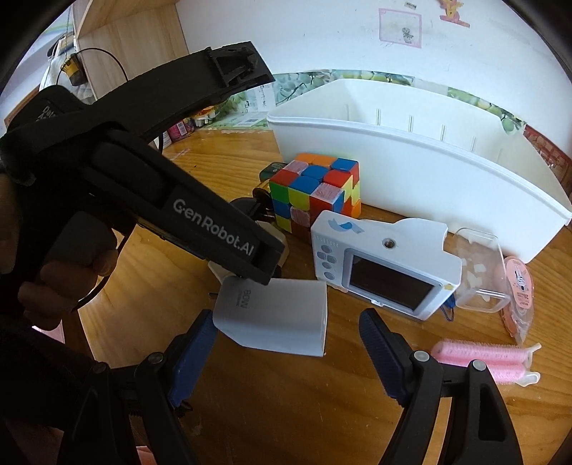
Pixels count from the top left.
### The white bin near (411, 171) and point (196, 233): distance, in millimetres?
about 158 mm

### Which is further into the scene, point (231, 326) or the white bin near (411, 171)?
the white bin near (411, 171)

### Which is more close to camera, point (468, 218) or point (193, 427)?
point (193, 427)

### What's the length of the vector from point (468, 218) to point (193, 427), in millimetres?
about 267 mm

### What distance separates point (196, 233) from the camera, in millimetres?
about 64 mm

